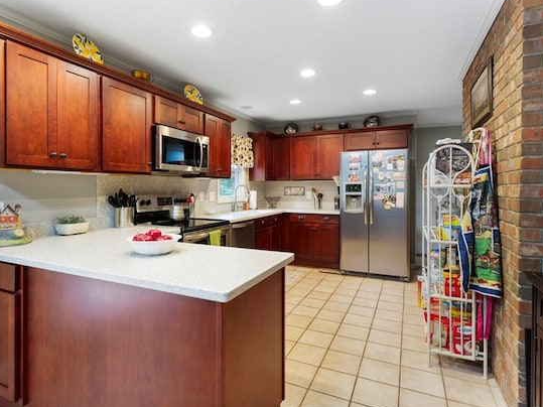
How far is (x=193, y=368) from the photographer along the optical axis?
1.18m

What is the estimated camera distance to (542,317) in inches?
56.3

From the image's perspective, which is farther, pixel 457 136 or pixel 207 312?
pixel 457 136

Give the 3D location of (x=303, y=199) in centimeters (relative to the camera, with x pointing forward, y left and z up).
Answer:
(571, -60, 7)

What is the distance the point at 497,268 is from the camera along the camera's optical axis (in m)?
1.94

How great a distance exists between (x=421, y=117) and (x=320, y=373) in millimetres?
4606

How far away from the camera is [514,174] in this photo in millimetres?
1710

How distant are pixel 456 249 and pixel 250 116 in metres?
3.82

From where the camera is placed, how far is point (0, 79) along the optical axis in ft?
5.65

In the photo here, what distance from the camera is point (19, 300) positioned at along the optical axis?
1604mm

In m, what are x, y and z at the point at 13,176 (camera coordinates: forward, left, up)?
(2.06, 1.78, 0.18)

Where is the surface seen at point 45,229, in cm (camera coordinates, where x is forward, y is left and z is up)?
(224, 168, -19)

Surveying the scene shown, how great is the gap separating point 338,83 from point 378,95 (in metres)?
0.78

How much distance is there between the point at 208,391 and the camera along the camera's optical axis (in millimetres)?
1153

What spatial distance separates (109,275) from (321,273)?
3.84m

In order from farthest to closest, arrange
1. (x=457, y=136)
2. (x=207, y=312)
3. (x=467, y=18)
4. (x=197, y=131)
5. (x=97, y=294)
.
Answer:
(x=457, y=136)
(x=197, y=131)
(x=467, y=18)
(x=97, y=294)
(x=207, y=312)

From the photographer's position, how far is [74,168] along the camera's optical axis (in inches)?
83.9

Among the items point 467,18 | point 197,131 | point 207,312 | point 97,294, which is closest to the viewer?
point 207,312

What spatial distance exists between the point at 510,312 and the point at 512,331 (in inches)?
4.2

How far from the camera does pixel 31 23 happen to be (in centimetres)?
213

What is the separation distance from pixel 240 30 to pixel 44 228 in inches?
82.1

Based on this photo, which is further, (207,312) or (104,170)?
(104,170)

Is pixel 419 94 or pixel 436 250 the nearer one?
pixel 436 250
